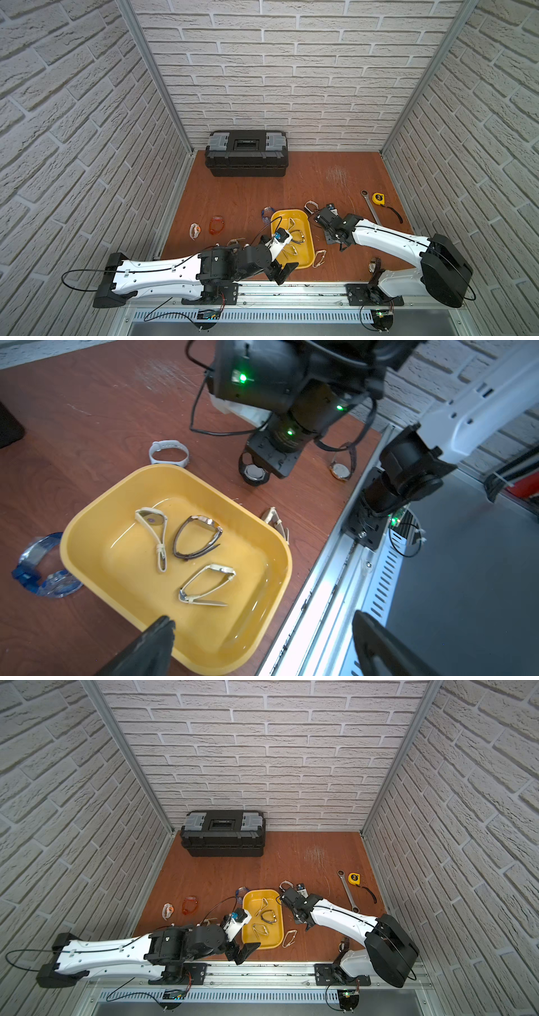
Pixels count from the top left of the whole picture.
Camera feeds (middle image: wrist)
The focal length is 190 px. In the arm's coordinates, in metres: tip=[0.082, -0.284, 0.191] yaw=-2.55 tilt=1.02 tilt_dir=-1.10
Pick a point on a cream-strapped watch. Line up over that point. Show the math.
Cream-strapped watch: at (221, 569)
Spot straight below the gripper: (240, 626)
Error right in the image ≈ -0.031 m
Error up in the image ≈ 0.062 m
Image right, in the arm's axes = (cos(yaw), sin(yaw)) = (cos(-2.55), sin(-2.55)) = (-0.830, -0.558)
Image up, in the arm's axes = (-sin(yaw), cos(yaw)) = (0.558, -0.830)
Move = error right × image right + error up × image up = -0.031 × (-0.830, -0.558) + 0.062 × (0.558, -0.830) = (0.060, -0.034) m
New position = tip + move = (0.082, -0.284) + (0.060, -0.034) = (0.142, -0.318) m
Length of the move = √(0.060² + (-0.034)²) = 0.069 m
Already lined up (within 0.02 m)? 0.069 ≥ 0.02, so no
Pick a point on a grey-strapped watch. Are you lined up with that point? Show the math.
Grey-strapped watch: at (204, 520)
Spot straight below the gripper: (240, 626)
Error right in the image ≈ -0.062 m
Error up in the image ≈ 0.126 m
Image right, in the arm's axes = (cos(yaw), sin(yaw)) = (cos(-2.55), sin(-2.55)) = (-0.830, -0.558)
Image up, in the arm's axes = (-sin(yaw), cos(yaw)) = (0.558, -0.830)
Move = error right × image right + error up × image up = -0.062 × (-0.830, -0.558) + 0.126 × (0.558, -0.830) = (0.122, -0.070) m
New position = tip + move = (0.082, -0.284) + (0.122, -0.070) = (0.204, -0.354) m
Length of the move = √(0.122² + (-0.070)²) = 0.141 m
Lined up (within 0.02 m)? 0.141 ≥ 0.02, so no
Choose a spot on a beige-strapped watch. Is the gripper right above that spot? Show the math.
Beige-strapped watch: at (150, 517)
Spot straight below the gripper: (240, 626)
Error right in the image ≈ -0.142 m
Error up in the image ≈ 0.131 m
Image right, in the arm's axes = (cos(yaw), sin(yaw)) = (cos(-2.55), sin(-2.55)) = (-0.830, -0.558)
Image up, in the arm's axes = (-sin(yaw), cos(yaw)) = (0.558, -0.830)
Move = error right × image right + error up × image up = -0.142 × (-0.830, -0.558) + 0.131 × (0.558, -0.830) = (0.191, -0.029) m
New position = tip + move = (0.082, -0.284) + (0.191, -0.029) = (0.273, -0.313) m
Length of the move = √(0.191² + (-0.029)²) = 0.193 m
Lined up (within 0.02 m)? 0.193 ≥ 0.02, so no
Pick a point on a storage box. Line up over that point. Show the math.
Storage box: at (87, 529)
Spot straight below the gripper: (240, 626)
Error right in the image ≈ -0.187 m
Error up in the image ≈ 0.092 m
Image right, in the arm's axes = (cos(yaw), sin(yaw)) = (cos(-2.55), sin(-2.55)) = (-0.830, -0.558)
Image up, in the arm's axes = (-sin(yaw), cos(yaw)) = (0.558, -0.830)
Move = error right × image right + error up × image up = -0.187 × (-0.830, -0.558) + 0.092 × (0.558, -0.830) = (0.207, 0.028) m
New position = tip + move = (0.082, -0.284) + (0.207, 0.028) = (0.289, -0.256) m
Length of the move = √(0.207² + 0.028²) = 0.209 m
Already lined up (within 0.02 m)? 0.209 ≥ 0.02, so no
